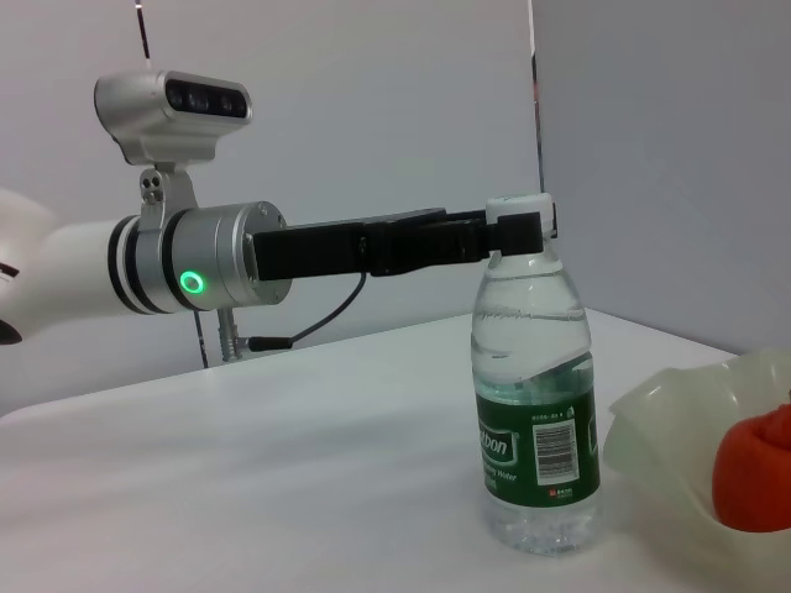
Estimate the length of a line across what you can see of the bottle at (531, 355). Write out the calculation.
Actual size ≈ 17.6 cm
Opposite edges: (519, 197), (547, 554)
Size in the image = √((547 - 519)² + (554 - 197)²) = 358 px
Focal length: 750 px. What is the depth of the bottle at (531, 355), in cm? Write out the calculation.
Distance = focal length × actual size / size in the image = 750 × 17.6 / 358 = 36.9 cm
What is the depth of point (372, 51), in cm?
77.7
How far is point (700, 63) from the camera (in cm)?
61.1
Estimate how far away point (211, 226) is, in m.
0.382
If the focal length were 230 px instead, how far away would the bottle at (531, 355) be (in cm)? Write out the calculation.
Distance = focal length × actual size / size in the image = 230 × 17.6 / 358 = 11.3 cm
